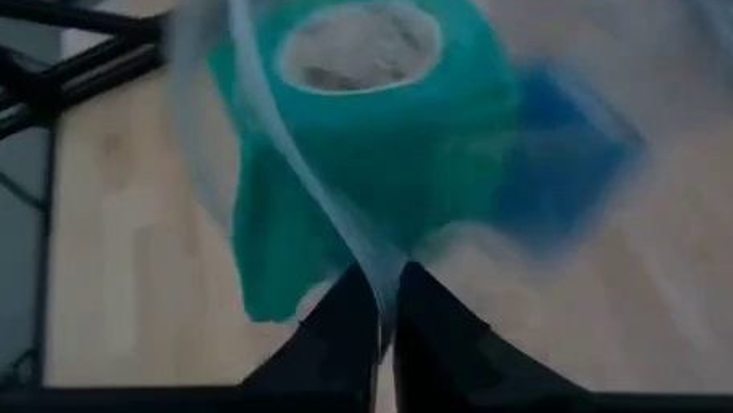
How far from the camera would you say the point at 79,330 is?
548 millimetres

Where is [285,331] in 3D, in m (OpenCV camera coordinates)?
(-0.076, 0.116, 0.481)

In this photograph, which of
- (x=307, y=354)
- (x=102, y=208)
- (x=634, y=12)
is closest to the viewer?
(x=307, y=354)

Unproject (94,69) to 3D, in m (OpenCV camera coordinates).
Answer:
(-0.382, -0.191, 0.694)

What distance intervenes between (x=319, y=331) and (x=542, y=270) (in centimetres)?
39.9

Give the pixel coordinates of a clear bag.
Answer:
(290, 143)

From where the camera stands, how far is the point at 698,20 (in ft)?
1.601

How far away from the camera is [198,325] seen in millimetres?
509

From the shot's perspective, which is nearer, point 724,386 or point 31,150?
point 724,386

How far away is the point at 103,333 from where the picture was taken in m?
0.537

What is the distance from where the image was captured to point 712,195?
428 millimetres

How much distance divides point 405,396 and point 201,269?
486mm

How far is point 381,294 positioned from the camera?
0.293 feet

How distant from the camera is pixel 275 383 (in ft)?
0.194

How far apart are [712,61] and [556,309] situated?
25.8 cm

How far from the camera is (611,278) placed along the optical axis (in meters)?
0.425

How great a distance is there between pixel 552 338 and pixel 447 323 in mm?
377

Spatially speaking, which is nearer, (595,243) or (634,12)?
(595,243)
